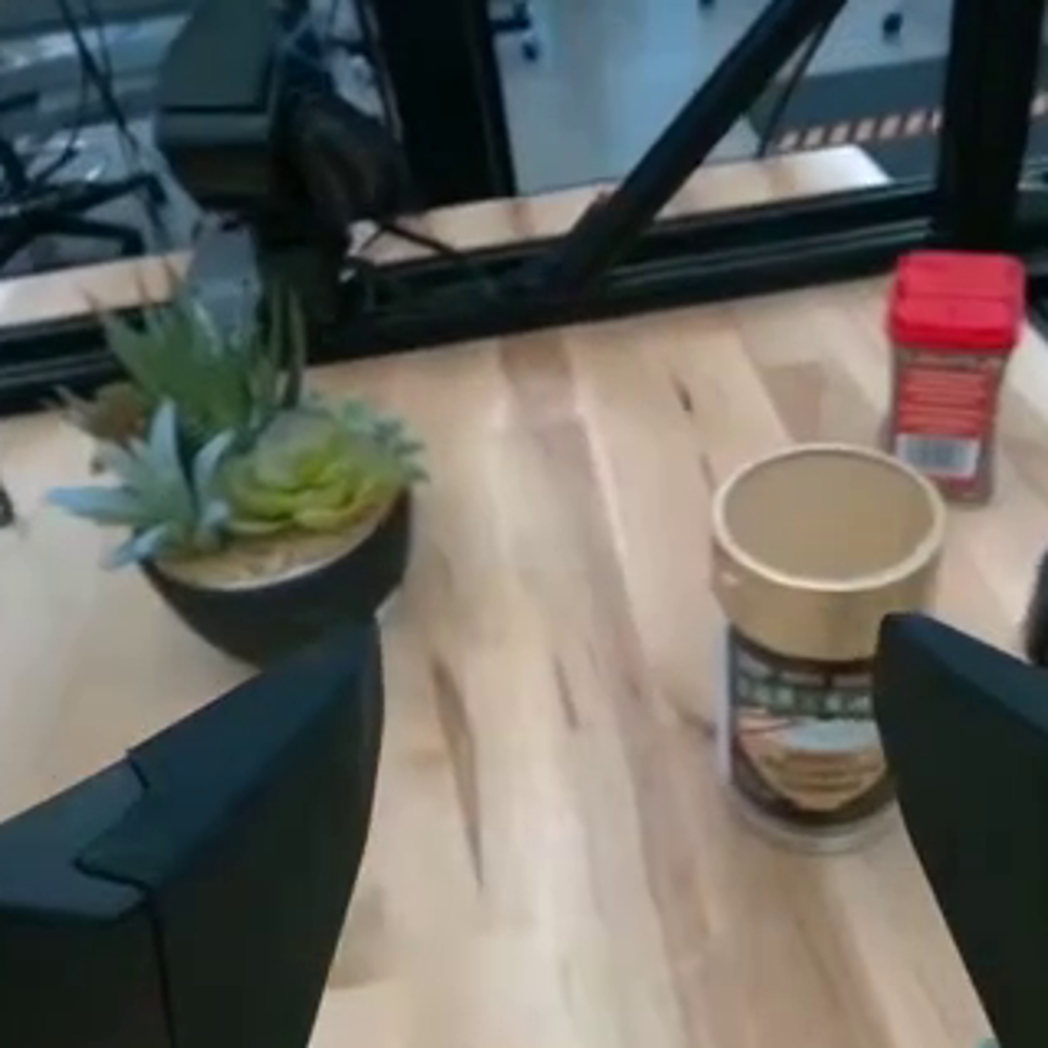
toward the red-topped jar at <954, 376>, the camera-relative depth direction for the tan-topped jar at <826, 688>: farther
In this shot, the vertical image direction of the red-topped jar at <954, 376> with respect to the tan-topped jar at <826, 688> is up.
